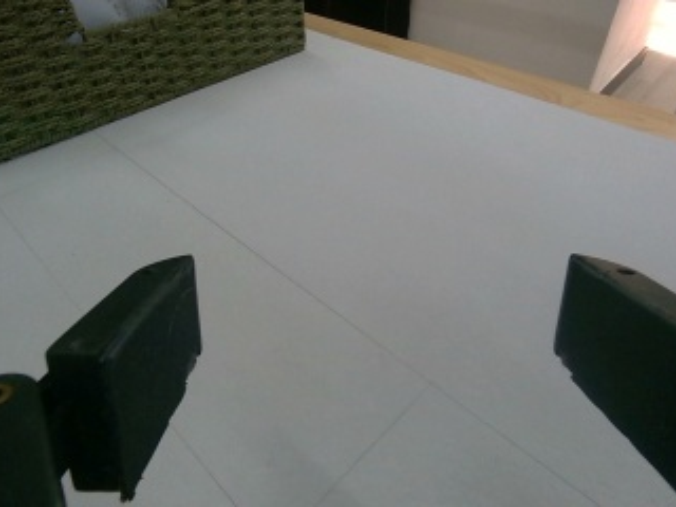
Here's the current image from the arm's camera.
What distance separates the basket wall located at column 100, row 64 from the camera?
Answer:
About 366mm.
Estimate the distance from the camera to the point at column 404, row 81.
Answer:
About 443mm.
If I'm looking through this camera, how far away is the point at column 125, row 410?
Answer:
About 68mm.
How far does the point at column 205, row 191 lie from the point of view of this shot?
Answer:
About 319mm.
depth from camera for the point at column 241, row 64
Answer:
About 459mm.
